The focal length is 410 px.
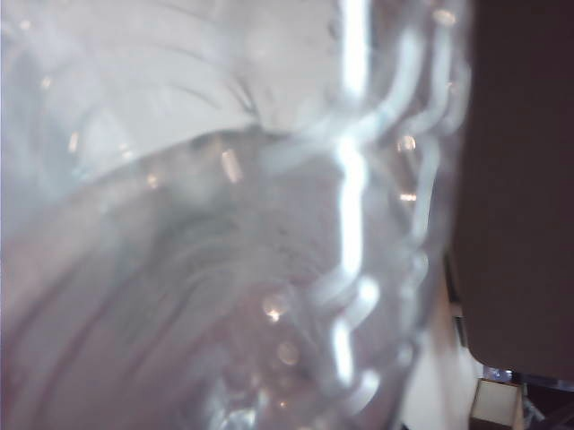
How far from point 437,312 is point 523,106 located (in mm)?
296

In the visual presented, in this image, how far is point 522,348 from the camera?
611 mm

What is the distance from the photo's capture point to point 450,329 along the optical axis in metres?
0.640

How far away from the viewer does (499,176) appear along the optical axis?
1.691ft

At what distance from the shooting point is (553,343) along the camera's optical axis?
573 millimetres

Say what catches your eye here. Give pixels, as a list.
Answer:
- clear ribbed bottle (225, 225)

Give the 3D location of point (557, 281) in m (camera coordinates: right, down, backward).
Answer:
(0.344, 0.088, -0.532)

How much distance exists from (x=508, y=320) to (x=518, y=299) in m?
0.045

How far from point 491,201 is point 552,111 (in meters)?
0.132

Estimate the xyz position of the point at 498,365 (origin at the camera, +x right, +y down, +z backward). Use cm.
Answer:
(32.7, 24.1, -65.1)

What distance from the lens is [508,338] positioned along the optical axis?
2.029 feet

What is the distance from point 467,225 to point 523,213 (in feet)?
0.245

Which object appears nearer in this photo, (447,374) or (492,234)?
(492,234)

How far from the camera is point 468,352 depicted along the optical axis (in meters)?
0.733

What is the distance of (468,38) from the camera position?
465mm

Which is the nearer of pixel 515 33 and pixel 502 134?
pixel 515 33

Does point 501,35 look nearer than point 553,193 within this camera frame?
Yes

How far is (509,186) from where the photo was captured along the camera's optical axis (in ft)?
1.687
